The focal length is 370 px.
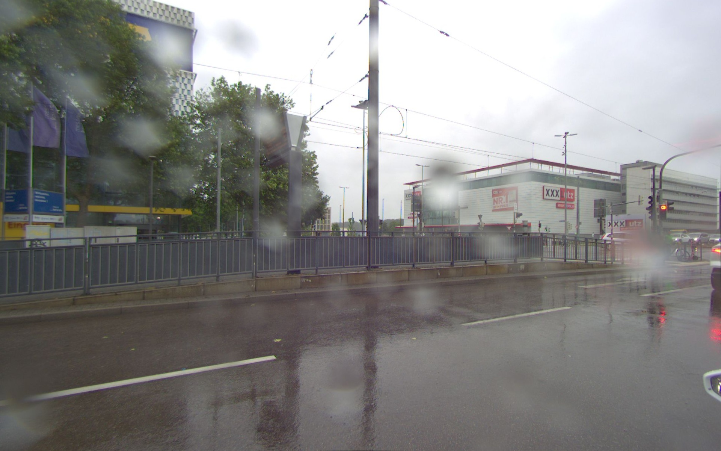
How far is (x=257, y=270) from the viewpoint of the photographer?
8.11 meters

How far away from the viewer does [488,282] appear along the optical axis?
10472 mm

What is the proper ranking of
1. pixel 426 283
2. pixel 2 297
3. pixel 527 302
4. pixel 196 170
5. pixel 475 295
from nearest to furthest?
1. pixel 2 297
2. pixel 426 283
3. pixel 475 295
4. pixel 527 302
5. pixel 196 170

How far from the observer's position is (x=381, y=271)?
928 cm

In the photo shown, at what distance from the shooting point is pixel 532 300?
12.7m

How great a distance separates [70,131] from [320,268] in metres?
29.3

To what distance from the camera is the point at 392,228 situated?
964cm

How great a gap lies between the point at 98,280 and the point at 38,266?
85 cm

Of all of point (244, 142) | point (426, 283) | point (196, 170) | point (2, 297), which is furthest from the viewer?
point (244, 142)

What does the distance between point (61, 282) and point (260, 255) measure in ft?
11.0

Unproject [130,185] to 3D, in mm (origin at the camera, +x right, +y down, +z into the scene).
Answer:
(-22816, -4011, 36245)

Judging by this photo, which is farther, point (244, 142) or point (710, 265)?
point (244, 142)

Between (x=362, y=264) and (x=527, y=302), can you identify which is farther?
(x=527, y=302)

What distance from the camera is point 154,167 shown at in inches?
1166

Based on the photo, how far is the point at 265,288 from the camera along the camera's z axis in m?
7.66

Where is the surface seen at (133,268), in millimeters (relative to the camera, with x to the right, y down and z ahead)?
(-4160, 708, 6678)

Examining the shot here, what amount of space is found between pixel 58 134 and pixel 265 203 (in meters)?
17.0

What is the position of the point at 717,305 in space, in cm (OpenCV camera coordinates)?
(891, 186, 930)

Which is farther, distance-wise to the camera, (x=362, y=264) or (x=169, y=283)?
(x=362, y=264)

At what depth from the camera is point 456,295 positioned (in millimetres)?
10711

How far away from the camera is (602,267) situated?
14.0 meters

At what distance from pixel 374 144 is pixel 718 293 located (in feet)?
30.9

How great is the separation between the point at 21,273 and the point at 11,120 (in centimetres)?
2249
